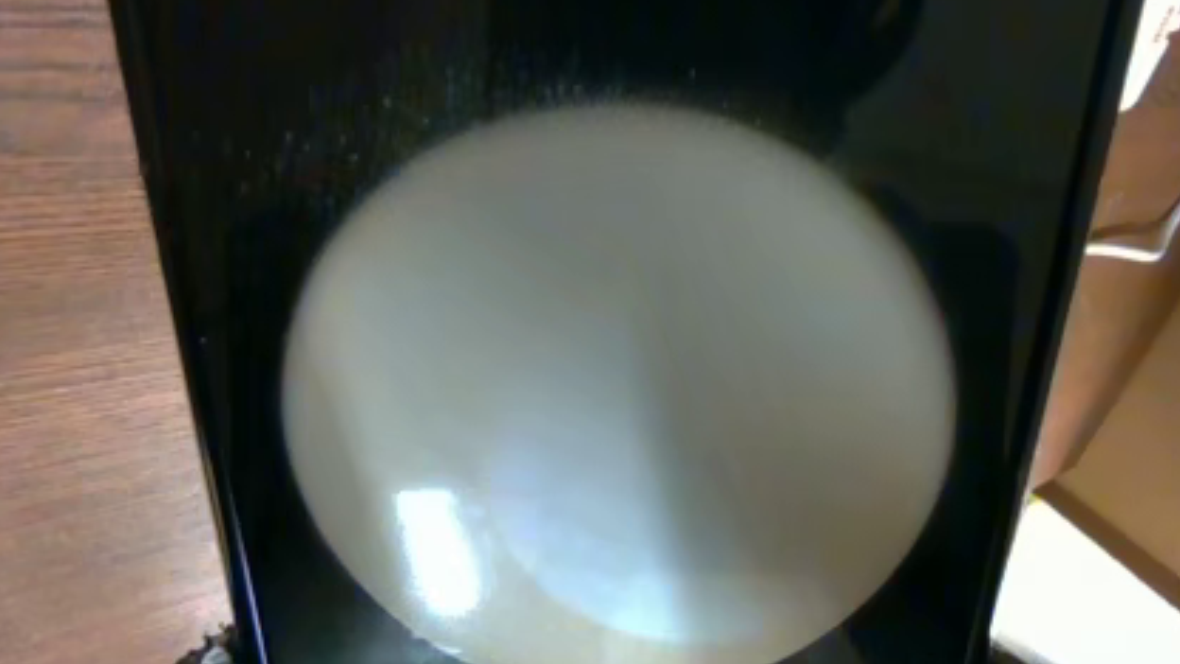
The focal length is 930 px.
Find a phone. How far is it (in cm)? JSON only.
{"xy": [875, 4], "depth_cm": 6.3}
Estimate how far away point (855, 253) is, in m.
0.069
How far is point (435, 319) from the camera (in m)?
0.071
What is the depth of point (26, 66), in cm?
19.2
